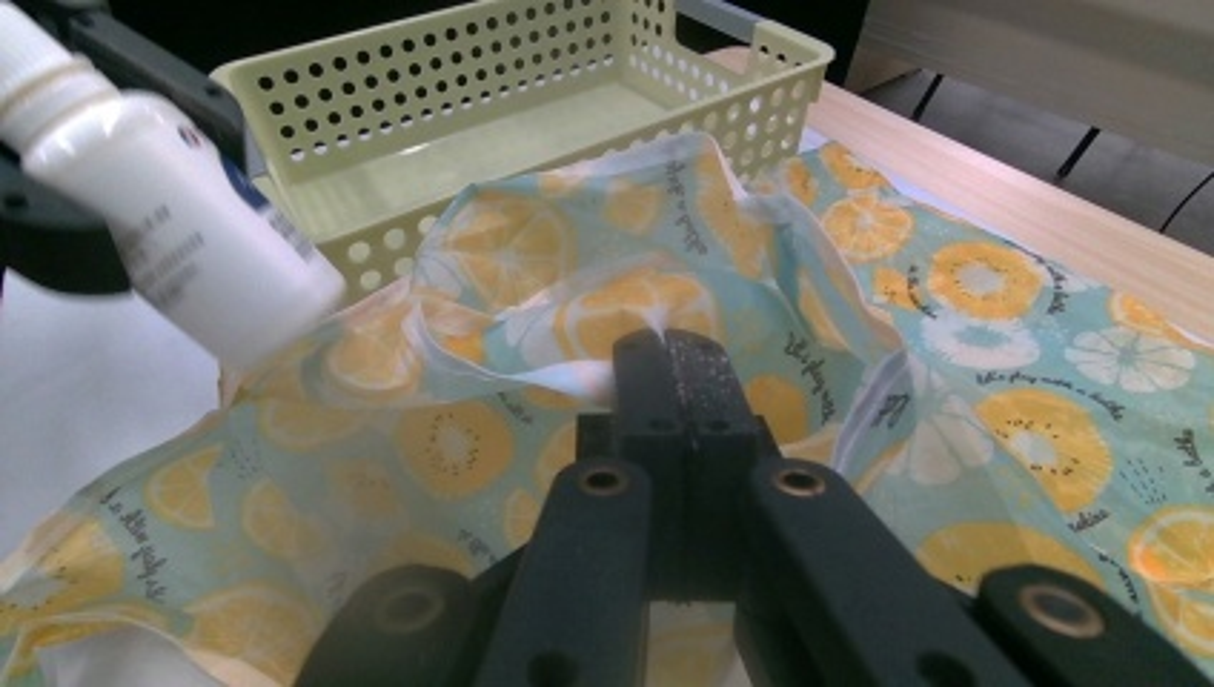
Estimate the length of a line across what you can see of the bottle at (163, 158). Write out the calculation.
Real span ~ 2.4 cm
Endpoints: (103, 218), (197, 126)
Apparent span = sqrt((197 - 103)**2 + (218 - 126)**2) = 132 px
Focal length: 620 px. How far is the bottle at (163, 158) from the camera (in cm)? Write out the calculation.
Depth = focal length * real span / apparent span = 620 * 2.4 / 132 = 11.3 cm
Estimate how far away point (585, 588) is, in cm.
5.5
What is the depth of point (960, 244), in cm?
30.6
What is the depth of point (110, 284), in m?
0.12
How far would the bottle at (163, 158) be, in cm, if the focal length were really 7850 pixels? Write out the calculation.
Depth = focal length * real span / apparent span = 7850 * 2.4 / 132 = 142.7 cm
